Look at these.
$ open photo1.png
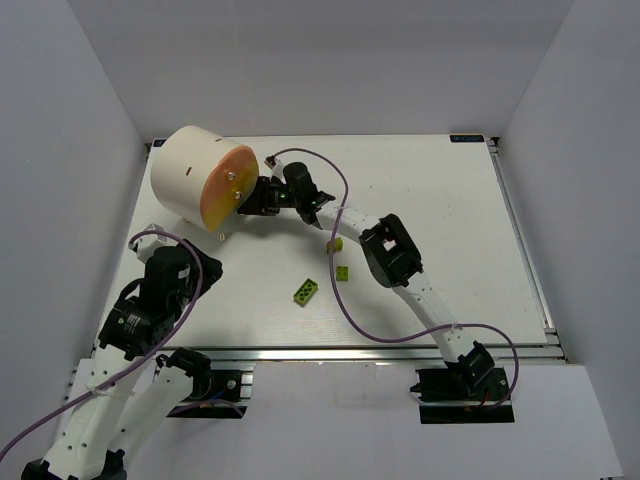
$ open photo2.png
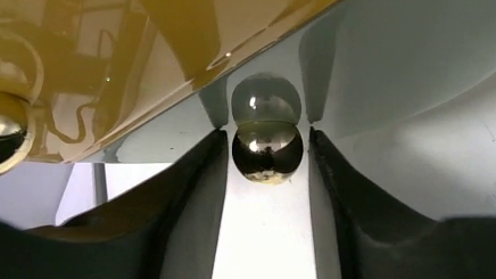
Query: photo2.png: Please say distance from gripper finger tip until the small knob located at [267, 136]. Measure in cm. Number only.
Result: 1.6
